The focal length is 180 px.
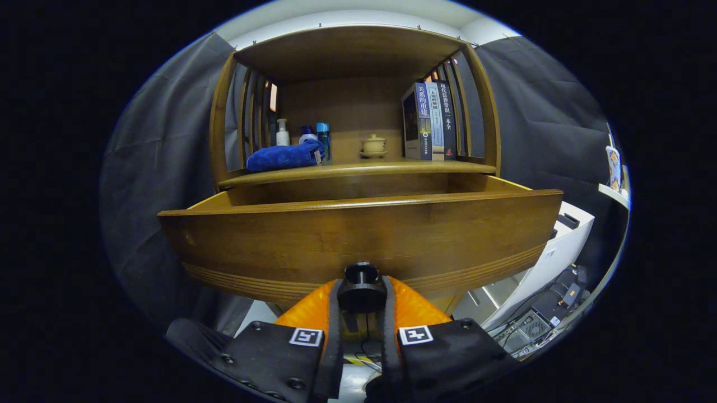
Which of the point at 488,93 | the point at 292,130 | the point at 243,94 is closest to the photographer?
the point at 488,93

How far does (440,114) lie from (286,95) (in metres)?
0.632

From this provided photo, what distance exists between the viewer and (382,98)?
0.619 metres

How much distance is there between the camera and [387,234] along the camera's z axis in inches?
5.80

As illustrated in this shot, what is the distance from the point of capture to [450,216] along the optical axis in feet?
0.471

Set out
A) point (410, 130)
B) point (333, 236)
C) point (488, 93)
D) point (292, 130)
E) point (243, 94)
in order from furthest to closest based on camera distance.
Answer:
point (292, 130), point (410, 130), point (243, 94), point (488, 93), point (333, 236)

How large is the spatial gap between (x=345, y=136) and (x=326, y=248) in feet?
2.102

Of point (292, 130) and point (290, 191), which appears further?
point (292, 130)

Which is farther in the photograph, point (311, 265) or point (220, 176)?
point (220, 176)

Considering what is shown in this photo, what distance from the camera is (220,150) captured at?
0.293 m

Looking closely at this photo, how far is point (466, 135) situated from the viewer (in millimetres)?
398

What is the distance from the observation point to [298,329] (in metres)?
0.067

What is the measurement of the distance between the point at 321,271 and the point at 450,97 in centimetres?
59.8

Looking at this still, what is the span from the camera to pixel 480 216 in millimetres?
145

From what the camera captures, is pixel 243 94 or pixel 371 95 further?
pixel 371 95

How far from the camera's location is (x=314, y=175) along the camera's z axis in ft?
1.026

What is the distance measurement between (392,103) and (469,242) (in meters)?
0.709

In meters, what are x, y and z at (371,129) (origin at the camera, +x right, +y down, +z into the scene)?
(0.027, -0.364, 0.665)

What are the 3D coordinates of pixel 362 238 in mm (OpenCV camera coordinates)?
(-2, 28, 148)

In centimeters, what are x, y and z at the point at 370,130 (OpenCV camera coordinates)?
(2.5, -35.8, 66.6)

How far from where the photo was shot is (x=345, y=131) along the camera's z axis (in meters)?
0.666

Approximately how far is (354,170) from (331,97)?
549 millimetres

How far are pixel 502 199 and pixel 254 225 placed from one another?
0.234 metres
